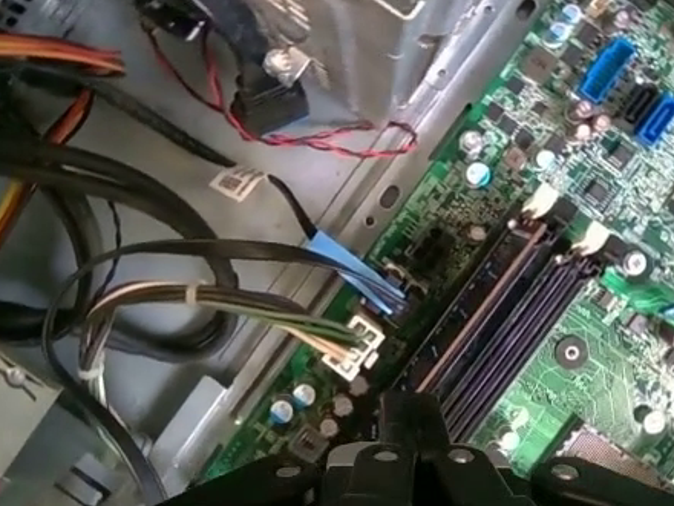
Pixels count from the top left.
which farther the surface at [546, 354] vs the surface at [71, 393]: The surface at [546, 354]
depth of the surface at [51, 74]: 20.9 centimetres
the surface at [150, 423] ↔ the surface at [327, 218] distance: 10.3 centimetres
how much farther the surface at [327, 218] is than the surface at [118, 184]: 5.4 centimetres
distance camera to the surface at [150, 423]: 23.7 centimetres
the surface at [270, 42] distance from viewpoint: 15.0 centimetres
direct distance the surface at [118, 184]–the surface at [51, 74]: 6.6 centimetres
